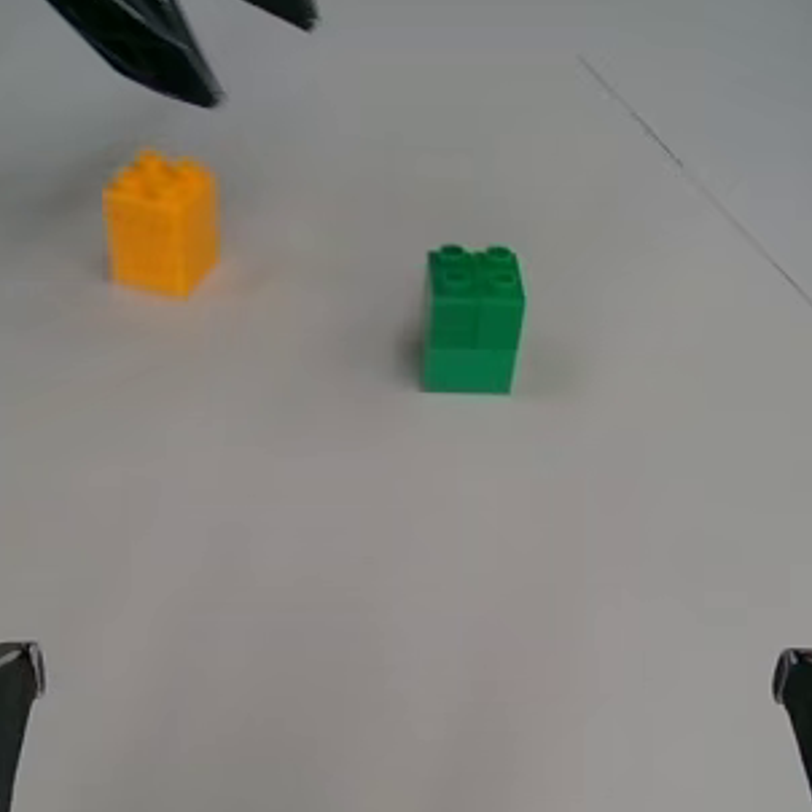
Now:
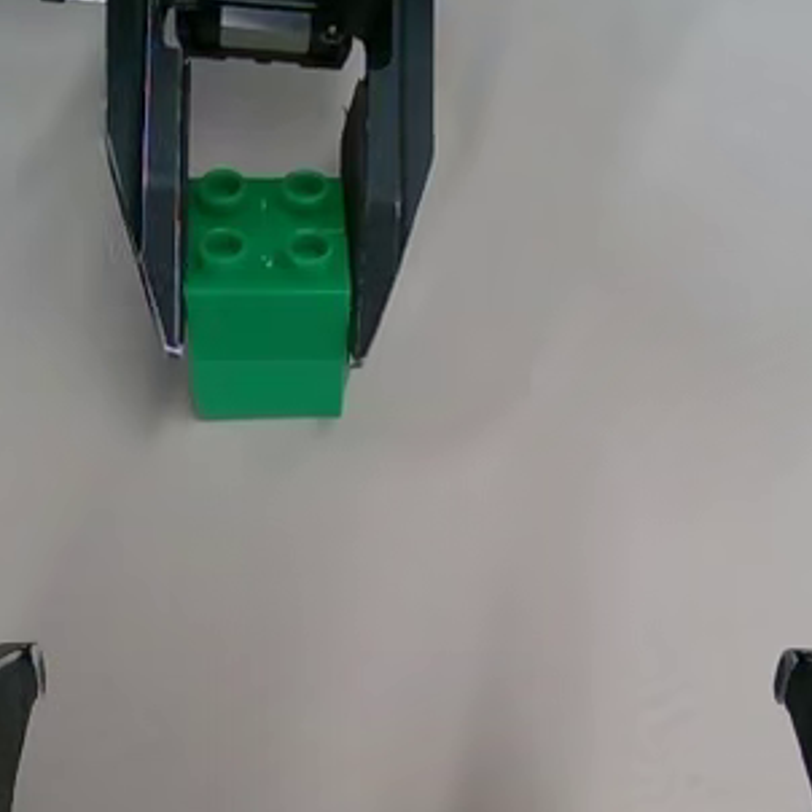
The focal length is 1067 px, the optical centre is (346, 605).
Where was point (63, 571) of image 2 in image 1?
out of view
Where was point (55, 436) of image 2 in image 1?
out of view
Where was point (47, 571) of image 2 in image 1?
out of view
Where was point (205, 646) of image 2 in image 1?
out of view
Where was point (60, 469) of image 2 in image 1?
out of view
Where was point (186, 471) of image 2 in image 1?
out of view
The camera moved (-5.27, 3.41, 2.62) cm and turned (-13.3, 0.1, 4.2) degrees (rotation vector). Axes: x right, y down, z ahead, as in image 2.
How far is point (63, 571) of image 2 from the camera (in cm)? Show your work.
Match in image 1: out of view, so can't triangulate
Depth ≈ 20.2 cm
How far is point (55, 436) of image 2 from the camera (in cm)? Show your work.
Match in image 1: out of view, so can't triangulate
Depth ≈ 21.7 cm
